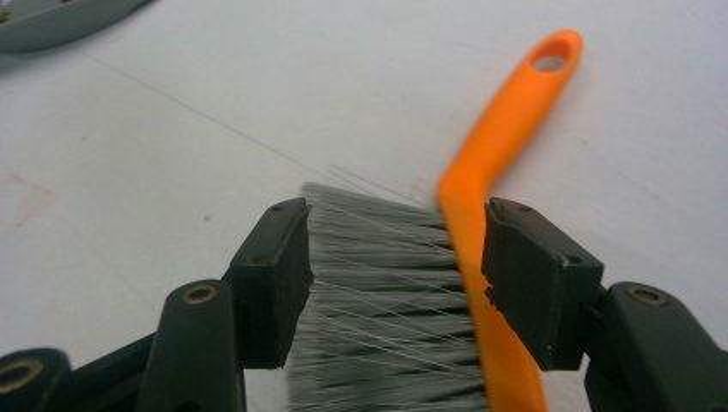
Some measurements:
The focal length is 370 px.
How far does pixel (110, 191) lie from the point of view of this shot? Answer in millimetres. Digits only.
203
I want to know how far pixel (409, 363) is from the camera. Answer in millimetres. Digits only.
116
The orange handle near (505, 136) and pixel (407, 357): which of them is farther from the lens?
orange handle near (505, 136)
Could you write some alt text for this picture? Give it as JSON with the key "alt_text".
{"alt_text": "A black gripper's two jaws on either side of an orange-handled brush with grey bristles, lying on a pale surface."}
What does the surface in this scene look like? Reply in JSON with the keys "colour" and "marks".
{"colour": "off-white", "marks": "thin dark lines, small specks and a faint reddish smudge"}
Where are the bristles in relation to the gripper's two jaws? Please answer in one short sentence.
The bristles are between the two jaws.
